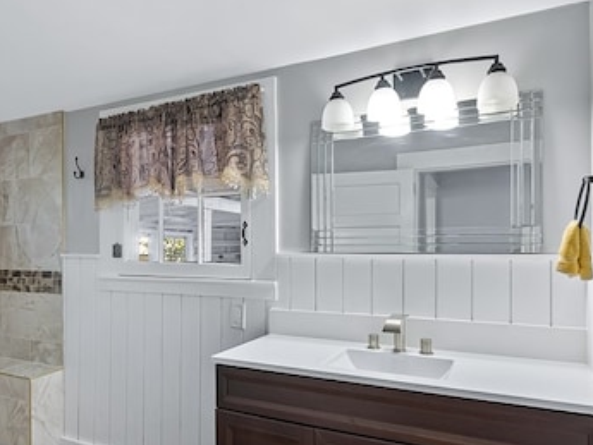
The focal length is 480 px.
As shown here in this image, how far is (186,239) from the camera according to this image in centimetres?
253

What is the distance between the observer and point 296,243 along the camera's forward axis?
2224 mm

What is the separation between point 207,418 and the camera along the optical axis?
88.8 inches

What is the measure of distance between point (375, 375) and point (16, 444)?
234 cm

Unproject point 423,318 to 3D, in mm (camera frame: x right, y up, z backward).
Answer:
(510, -396, -1925)

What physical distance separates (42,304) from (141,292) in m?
0.85

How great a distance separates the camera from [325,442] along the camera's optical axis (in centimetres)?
152

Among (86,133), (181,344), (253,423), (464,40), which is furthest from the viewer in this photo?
(86,133)

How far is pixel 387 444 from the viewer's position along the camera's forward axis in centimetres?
144

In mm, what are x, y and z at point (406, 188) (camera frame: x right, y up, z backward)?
(450, 133, -2018)

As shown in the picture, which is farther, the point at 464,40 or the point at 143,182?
the point at 143,182

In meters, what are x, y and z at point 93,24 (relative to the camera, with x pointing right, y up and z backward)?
(-0.92, 0.88, -2.20)

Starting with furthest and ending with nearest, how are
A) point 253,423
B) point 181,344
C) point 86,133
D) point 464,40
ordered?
1. point 86,133
2. point 181,344
3. point 464,40
4. point 253,423

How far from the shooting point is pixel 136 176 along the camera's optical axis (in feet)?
8.40

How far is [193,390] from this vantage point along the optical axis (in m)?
2.32

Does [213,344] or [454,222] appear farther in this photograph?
[213,344]

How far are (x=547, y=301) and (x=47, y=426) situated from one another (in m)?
2.70

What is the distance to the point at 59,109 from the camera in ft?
9.40

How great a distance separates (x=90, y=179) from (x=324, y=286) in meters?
1.60

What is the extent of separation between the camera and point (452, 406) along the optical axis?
4.53 ft

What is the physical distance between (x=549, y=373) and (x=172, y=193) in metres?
1.83

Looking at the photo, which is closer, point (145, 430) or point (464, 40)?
point (464, 40)

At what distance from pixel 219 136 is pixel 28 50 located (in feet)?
3.54
